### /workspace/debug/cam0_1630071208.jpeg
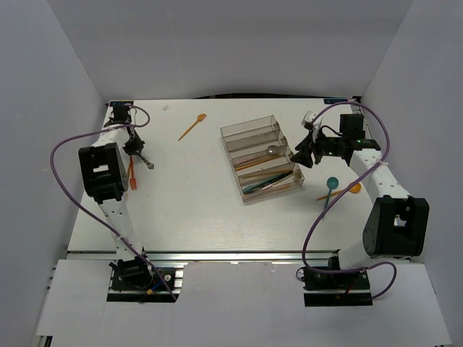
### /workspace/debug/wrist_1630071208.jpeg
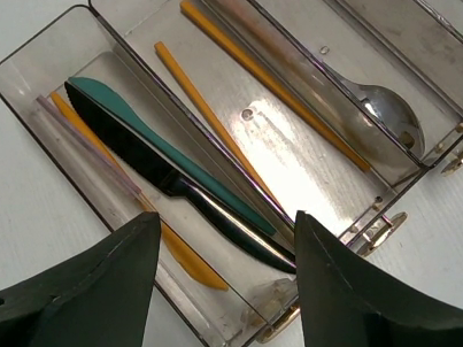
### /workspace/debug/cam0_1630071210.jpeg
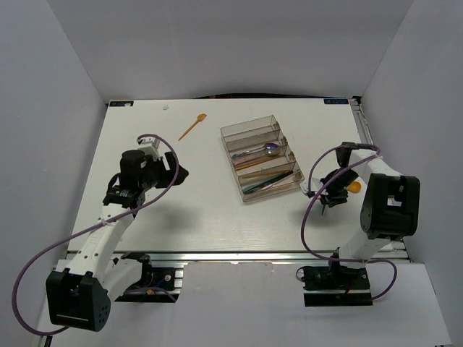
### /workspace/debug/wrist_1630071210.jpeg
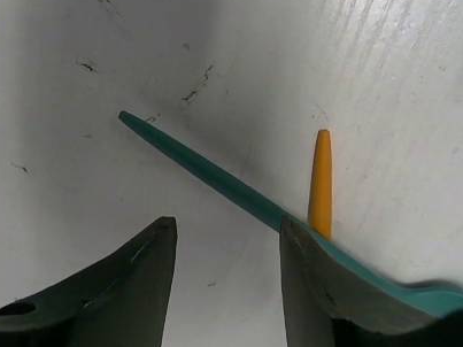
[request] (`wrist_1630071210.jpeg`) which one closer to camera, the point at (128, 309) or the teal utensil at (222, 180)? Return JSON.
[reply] {"answer": "point at (128, 309)"}
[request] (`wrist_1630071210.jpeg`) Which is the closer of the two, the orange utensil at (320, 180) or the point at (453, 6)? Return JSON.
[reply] {"answer": "point at (453, 6)"}
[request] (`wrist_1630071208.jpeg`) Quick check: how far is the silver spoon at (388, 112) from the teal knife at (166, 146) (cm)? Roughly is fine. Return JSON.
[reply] {"answer_cm": 16}
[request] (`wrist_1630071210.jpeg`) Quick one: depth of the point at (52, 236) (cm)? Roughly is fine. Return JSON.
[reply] {"answer_cm": 19}
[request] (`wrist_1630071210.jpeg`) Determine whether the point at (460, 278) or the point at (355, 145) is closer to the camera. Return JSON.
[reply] {"answer": "point at (355, 145)"}
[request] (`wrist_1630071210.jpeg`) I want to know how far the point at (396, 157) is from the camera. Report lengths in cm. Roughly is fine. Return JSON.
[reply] {"answer_cm": 16}
